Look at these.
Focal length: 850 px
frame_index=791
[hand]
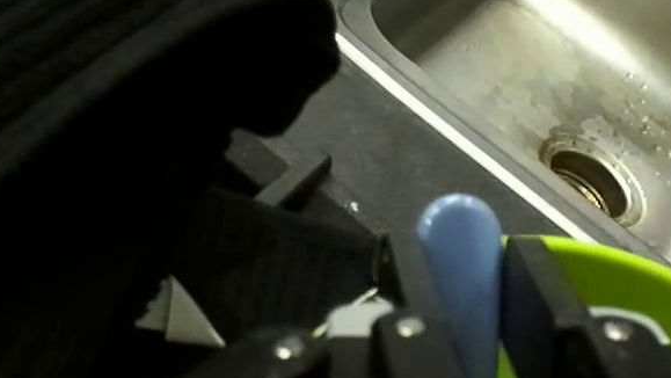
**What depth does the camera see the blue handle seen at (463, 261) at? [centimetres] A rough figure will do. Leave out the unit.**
16

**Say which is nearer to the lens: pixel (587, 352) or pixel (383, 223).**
pixel (587, 352)

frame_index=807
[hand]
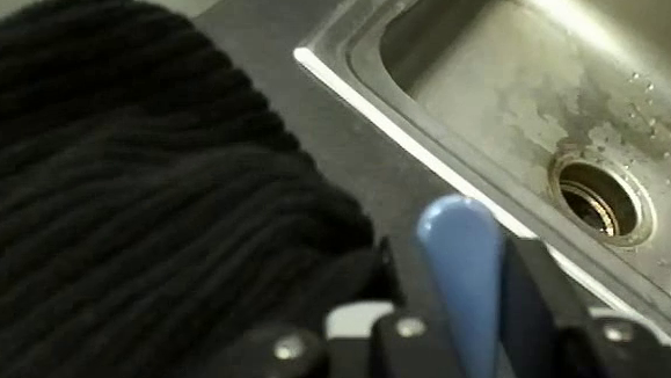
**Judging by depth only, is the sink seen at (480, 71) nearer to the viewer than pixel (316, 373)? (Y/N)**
N

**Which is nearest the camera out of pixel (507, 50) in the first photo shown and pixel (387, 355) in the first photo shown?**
pixel (387, 355) in the first photo shown

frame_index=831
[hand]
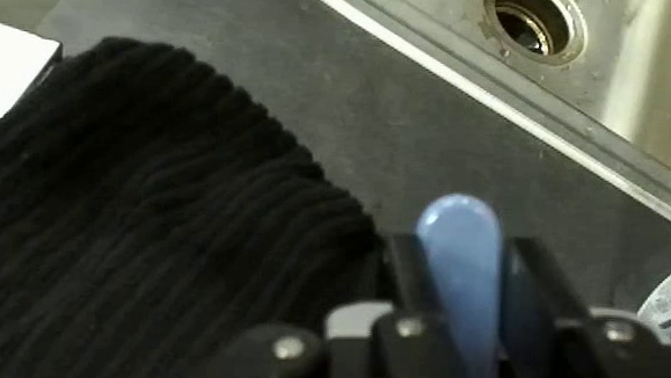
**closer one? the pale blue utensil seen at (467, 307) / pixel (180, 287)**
pale blue utensil seen at (467, 307)

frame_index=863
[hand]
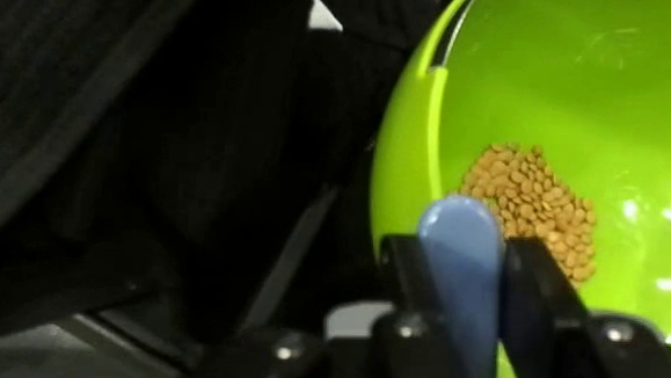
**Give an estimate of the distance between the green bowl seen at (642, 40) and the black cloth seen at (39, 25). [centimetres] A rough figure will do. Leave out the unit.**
22

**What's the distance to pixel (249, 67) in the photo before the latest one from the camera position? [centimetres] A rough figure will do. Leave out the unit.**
52

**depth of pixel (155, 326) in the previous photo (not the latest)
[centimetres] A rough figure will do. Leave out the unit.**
19

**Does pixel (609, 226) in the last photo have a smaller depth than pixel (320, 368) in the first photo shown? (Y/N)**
N

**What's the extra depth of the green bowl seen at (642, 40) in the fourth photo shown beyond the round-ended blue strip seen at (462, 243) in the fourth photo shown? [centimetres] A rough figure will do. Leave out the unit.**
17

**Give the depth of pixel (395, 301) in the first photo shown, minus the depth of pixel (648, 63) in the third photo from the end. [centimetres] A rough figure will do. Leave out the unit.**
-81

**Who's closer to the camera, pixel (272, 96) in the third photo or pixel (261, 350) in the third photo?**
pixel (261, 350) in the third photo

